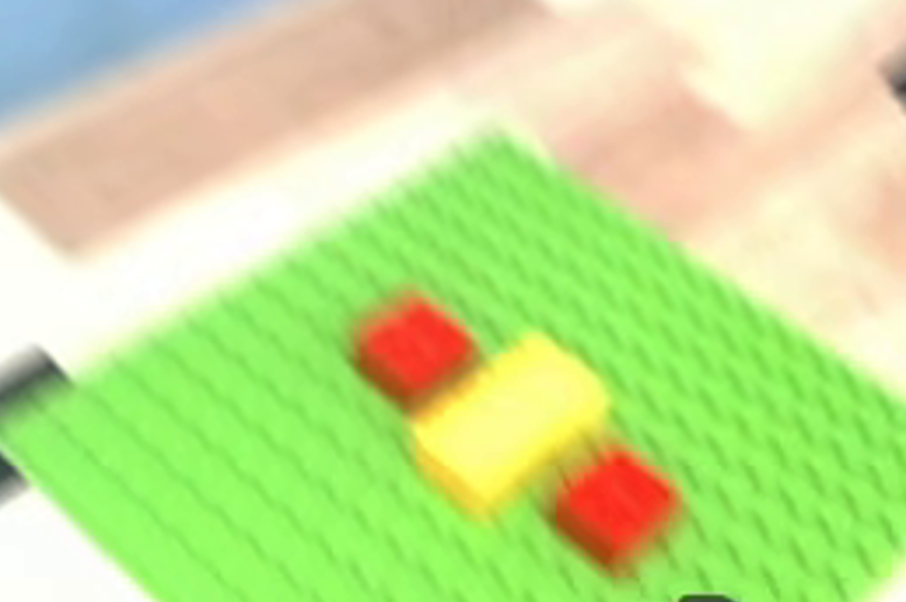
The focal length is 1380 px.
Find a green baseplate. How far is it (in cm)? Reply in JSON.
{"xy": [225, 453], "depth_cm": 46.8}
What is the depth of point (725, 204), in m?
0.589
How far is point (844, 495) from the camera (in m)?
0.486
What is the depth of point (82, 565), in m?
0.435
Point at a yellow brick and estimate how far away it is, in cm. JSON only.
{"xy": [536, 400], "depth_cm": 47.3}
